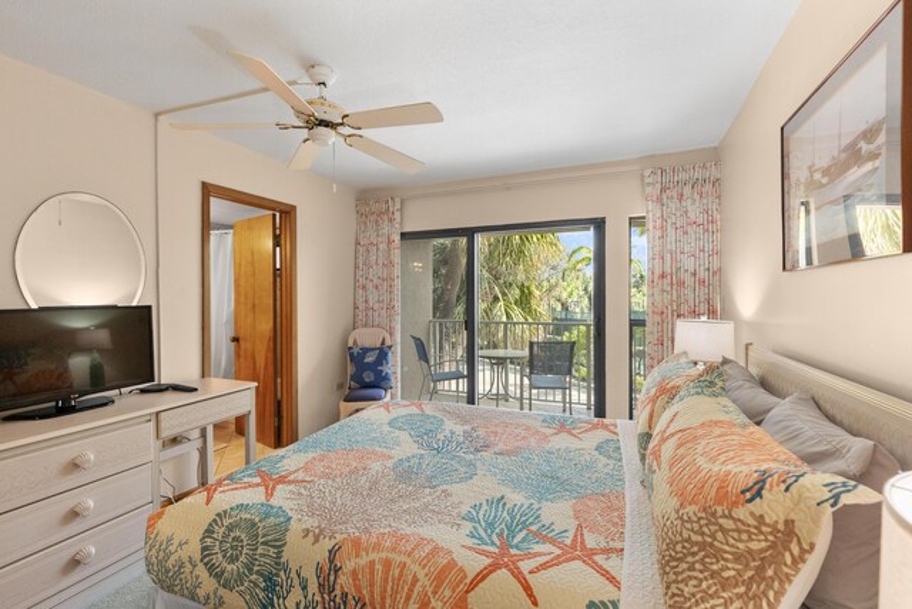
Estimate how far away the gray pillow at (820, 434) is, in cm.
106.4
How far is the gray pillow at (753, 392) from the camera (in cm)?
163.4
